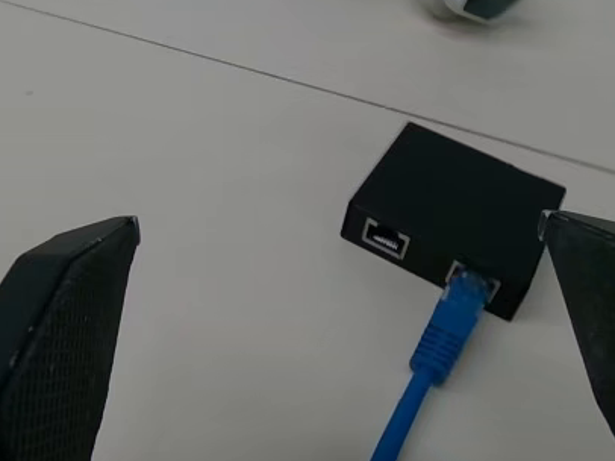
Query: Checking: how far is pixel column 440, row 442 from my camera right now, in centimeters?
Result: 15.0
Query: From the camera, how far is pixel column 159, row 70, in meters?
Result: 0.244
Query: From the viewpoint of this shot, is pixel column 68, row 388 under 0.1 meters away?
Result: yes
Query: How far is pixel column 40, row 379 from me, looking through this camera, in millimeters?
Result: 65
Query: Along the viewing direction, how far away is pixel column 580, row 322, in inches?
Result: 3.8
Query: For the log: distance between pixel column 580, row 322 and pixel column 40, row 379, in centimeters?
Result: 7.9
